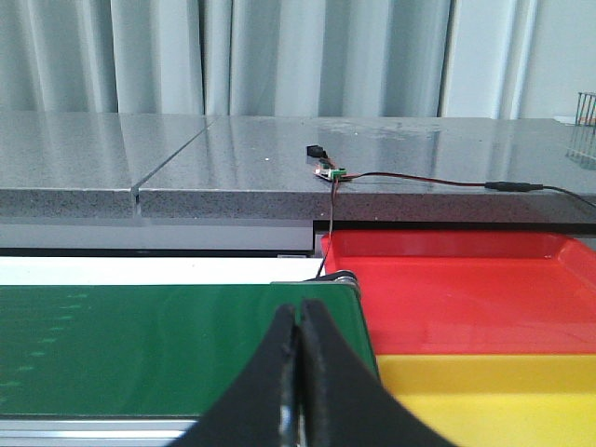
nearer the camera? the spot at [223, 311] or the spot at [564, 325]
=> spot at [223, 311]
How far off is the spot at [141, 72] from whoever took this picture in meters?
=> 1.166
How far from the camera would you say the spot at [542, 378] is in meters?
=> 0.374
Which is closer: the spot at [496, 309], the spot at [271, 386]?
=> spot at [271, 386]
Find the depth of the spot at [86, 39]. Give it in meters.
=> 1.130
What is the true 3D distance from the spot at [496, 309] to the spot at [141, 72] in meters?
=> 1.013
